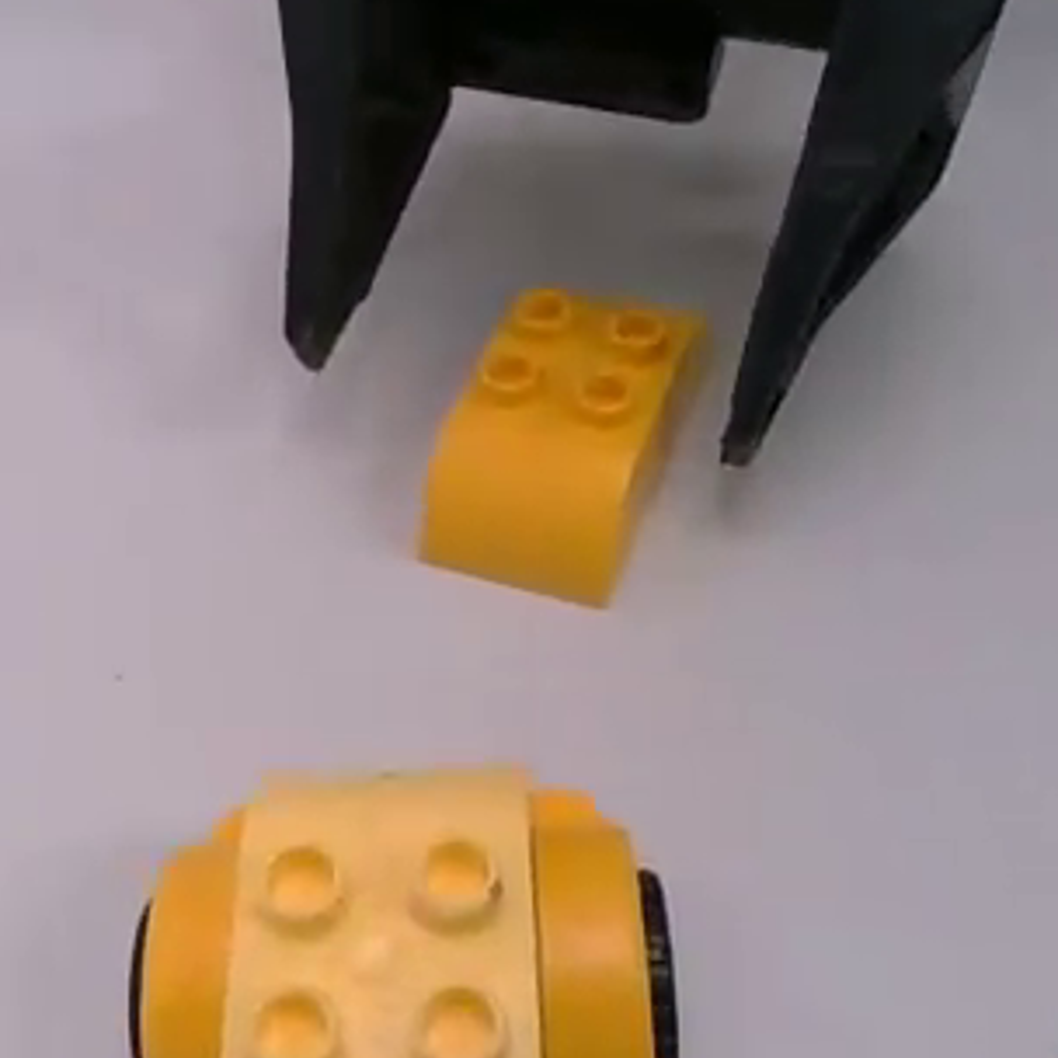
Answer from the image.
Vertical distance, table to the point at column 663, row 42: 4.5 cm
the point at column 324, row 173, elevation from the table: 5.0 cm
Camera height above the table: 17.0 cm
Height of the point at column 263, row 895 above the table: 4.3 cm
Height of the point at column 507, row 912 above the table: 3.9 cm
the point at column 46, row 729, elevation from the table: 0.0 cm
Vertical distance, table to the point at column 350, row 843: 4.0 cm
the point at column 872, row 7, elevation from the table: 7.3 cm
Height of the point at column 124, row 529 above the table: 0.0 cm
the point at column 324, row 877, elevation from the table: 4.0 cm
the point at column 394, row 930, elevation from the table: 4.0 cm
